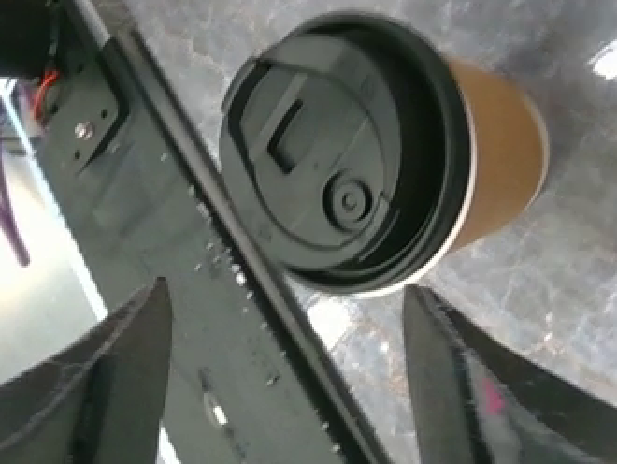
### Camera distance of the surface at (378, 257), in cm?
21.5cm

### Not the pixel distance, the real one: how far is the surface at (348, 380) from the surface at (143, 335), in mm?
248mm

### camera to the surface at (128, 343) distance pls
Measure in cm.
11.2cm

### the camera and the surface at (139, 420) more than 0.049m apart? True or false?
True

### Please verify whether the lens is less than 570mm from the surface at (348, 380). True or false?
True

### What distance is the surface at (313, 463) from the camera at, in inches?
14.9in

